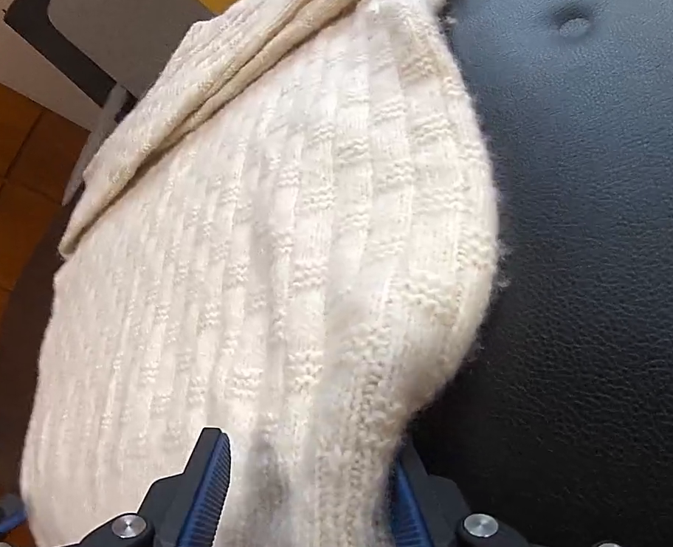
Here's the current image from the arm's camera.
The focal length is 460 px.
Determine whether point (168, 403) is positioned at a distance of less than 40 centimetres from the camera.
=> yes
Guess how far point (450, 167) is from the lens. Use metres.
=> 0.14 metres
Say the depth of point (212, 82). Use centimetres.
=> 30 centimetres
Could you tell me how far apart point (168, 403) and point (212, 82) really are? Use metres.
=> 0.23 metres
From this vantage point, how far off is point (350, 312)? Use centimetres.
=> 13 centimetres
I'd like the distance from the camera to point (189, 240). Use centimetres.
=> 24 centimetres
